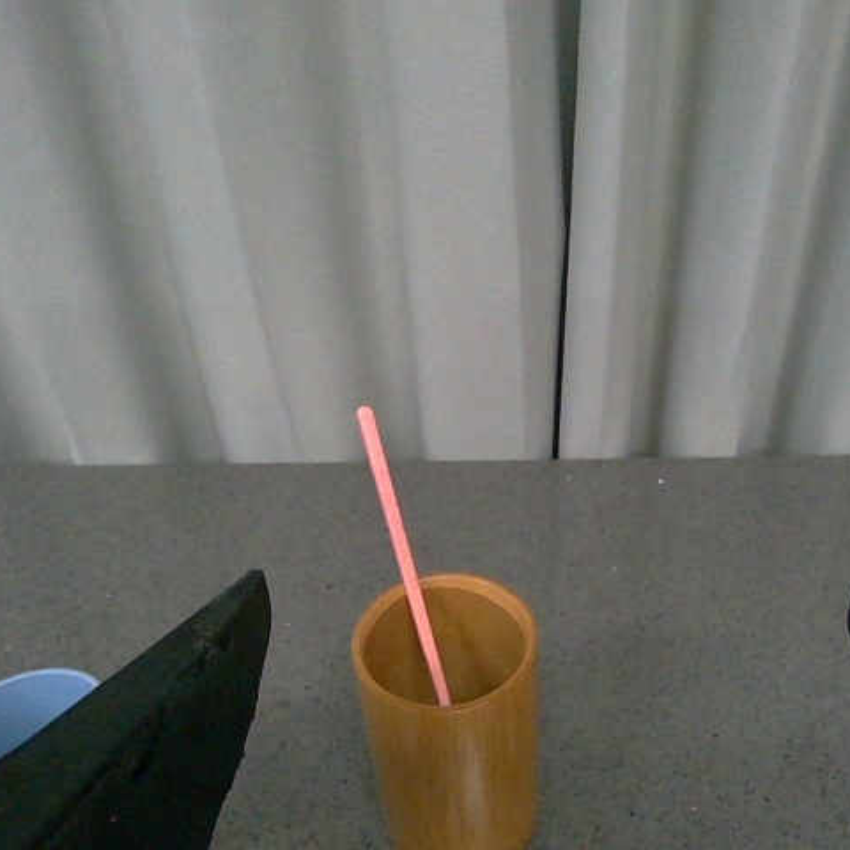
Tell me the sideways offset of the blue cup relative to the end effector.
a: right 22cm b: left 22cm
b

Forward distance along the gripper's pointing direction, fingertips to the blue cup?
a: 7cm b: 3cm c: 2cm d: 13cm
d

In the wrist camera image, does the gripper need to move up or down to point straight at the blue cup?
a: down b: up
a

